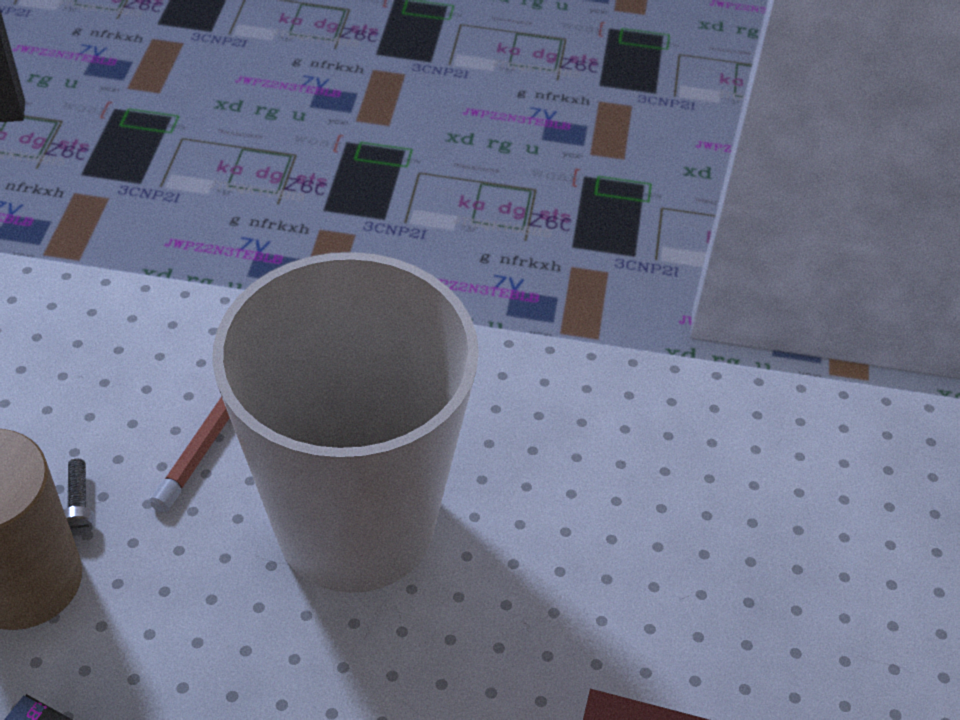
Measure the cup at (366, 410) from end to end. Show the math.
True size ≈ 10.6 cm
Edges: (307, 257), (423, 556)
Size in pixels = √((423 − 307)² + (556 − 257)²) = 321 px
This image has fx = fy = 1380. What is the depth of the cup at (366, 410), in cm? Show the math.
Distance = focal length × true size ÷ size in pixels = 1380 × 10.6 ÷ 321 = 45.6 cm
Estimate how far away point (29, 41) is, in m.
2.07
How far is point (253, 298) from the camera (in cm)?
40.8
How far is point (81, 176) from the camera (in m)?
1.89
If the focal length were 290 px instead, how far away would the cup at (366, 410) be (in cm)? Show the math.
Distance = focal length × true size ÷ size in pixels = 290 × 10.6 ÷ 321 = 9.6 cm
